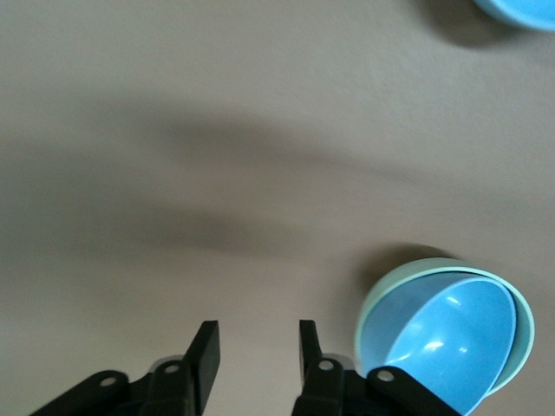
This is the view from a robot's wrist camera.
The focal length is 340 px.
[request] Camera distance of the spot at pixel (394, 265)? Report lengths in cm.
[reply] 30.2 centimetres
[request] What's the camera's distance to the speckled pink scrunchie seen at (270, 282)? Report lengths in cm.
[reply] There isn't a speckled pink scrunchie in this view.
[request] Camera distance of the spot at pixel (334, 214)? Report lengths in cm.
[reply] 28.9 centimetres
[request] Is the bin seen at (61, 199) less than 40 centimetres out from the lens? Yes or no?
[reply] This photo doesn't show any bin.
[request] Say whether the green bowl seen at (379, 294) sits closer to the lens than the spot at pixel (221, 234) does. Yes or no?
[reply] yes
